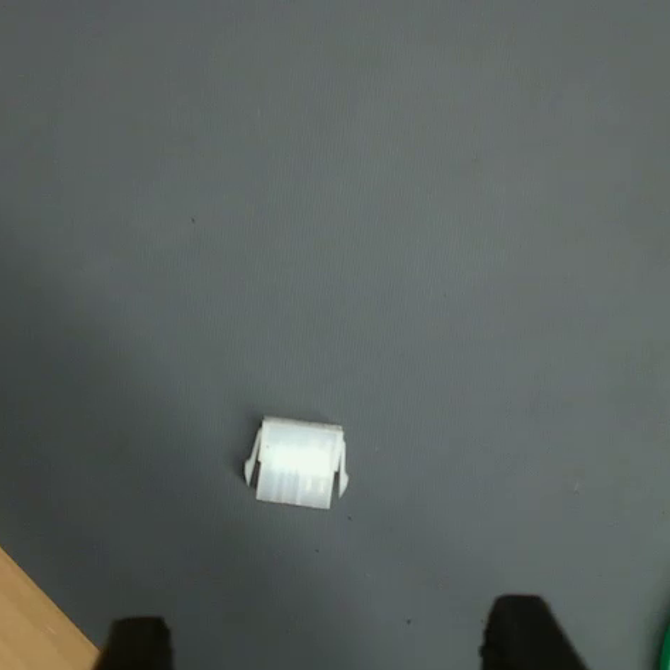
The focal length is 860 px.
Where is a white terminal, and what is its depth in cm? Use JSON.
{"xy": [298, 453], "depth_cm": 26.0}
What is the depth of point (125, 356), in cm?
26.8
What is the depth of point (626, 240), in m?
0.267
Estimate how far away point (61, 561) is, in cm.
27.3
